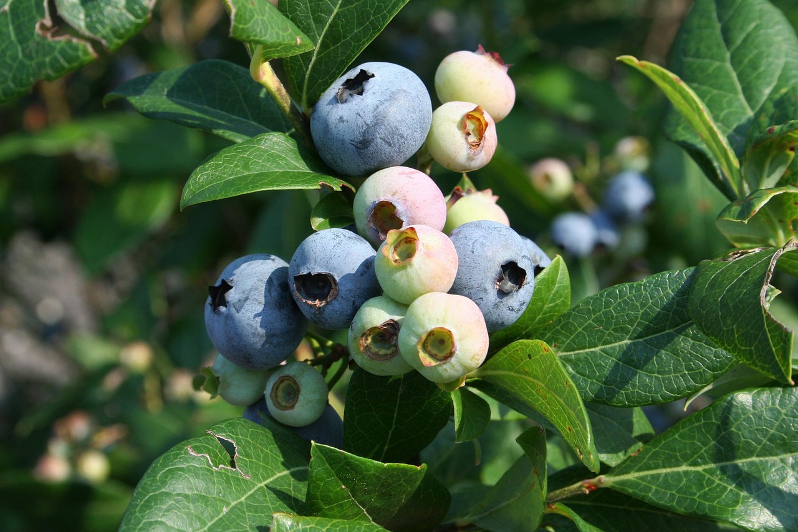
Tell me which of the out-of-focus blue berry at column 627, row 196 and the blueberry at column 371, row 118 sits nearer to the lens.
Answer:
The blueberry, by the look of it.
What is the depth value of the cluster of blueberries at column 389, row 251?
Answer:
Roughly 0.134 m from the viewpoint.
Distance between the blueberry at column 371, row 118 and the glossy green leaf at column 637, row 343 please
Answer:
About 0.047 m.
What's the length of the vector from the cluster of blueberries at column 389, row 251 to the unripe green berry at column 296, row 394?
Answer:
About 0.028 m apart.
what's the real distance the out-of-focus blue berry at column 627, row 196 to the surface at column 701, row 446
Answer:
The distance is about 0.125 m.
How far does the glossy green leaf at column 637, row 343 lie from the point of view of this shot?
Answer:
Estimated at 0.148 m.
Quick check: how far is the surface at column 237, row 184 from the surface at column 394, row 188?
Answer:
0.020 m or so.
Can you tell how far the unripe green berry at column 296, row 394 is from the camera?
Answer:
It's roughly 0.150 m from the lens.
